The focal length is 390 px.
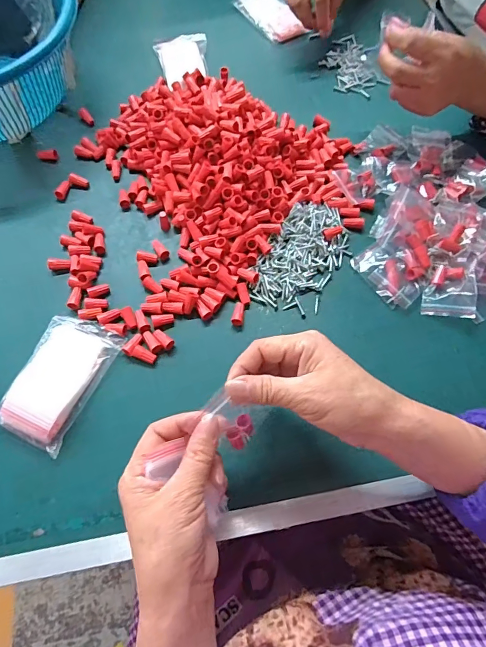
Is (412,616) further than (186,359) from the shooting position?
No

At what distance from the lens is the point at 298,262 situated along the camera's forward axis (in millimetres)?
420

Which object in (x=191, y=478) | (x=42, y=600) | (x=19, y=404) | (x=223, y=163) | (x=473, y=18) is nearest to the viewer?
(x=191, y=478)

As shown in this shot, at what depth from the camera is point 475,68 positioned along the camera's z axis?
0.44 metres

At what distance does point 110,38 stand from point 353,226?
48.4 centimetres

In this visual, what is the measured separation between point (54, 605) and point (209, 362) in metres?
0.99

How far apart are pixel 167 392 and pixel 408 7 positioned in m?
0.71

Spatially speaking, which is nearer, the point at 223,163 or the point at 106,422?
the point at 106,422

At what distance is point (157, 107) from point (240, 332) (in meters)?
0.31

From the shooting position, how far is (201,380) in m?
0.38

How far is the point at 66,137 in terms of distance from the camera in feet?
1.60

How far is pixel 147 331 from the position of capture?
0.39 m

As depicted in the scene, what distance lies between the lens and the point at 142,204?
444mm

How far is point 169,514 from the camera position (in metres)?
0.25

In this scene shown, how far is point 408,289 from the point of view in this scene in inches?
16.21

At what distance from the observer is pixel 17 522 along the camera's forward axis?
322mm

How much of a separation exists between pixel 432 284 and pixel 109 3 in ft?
2.21

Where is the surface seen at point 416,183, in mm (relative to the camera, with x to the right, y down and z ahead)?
(210, -169, 475)

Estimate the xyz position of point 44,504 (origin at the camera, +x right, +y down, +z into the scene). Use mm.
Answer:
(-167, 152, 328)

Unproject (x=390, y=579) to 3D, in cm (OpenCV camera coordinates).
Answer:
(13.6, 23.7, 36.7)

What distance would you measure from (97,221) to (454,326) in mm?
402

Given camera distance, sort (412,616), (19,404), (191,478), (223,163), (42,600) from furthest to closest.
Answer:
(42,600)
(223,163)
(19,404)
(412,616)
(191,478)

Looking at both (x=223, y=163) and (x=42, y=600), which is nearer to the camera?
(x=223, y=163)
